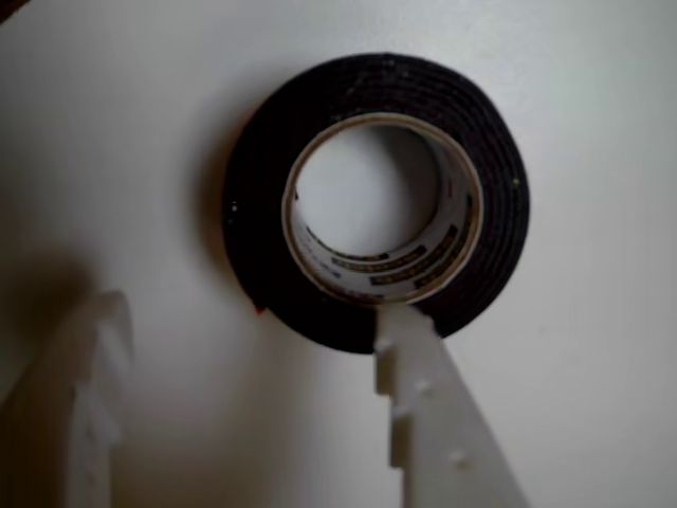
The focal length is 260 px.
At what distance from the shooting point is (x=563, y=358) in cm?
15.9

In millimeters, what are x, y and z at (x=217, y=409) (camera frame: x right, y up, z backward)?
(-66, -90, -151)

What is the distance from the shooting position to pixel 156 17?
4.85 inches

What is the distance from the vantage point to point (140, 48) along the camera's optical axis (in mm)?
125

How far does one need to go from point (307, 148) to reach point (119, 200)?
106mm

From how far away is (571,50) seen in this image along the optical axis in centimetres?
13.7

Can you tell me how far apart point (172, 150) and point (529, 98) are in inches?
7.54

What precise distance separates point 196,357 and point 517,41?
9.66 inches

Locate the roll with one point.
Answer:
(264, 159)

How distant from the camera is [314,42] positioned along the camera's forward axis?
129 mm

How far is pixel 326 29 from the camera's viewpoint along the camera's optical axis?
0.129m

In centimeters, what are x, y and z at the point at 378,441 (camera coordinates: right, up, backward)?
(2.8, -11.3, -15.6)

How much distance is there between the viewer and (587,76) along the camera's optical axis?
0.456 feet

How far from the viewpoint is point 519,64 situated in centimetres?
13.7
